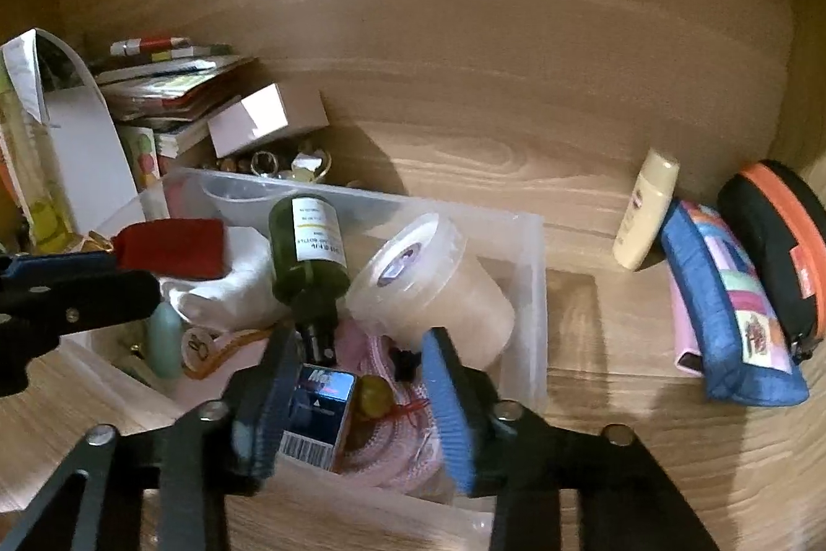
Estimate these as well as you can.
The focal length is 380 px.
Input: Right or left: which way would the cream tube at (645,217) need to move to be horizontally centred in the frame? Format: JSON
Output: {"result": "left"}
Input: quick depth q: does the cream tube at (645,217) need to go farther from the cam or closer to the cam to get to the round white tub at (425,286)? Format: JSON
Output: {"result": "closer"}
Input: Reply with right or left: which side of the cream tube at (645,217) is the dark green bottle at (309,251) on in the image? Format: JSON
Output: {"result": "left"}
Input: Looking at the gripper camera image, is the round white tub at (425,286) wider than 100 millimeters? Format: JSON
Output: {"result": false}
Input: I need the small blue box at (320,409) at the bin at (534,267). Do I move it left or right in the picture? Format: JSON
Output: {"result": "right"}
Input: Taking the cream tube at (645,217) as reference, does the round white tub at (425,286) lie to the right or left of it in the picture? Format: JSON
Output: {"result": "left"}
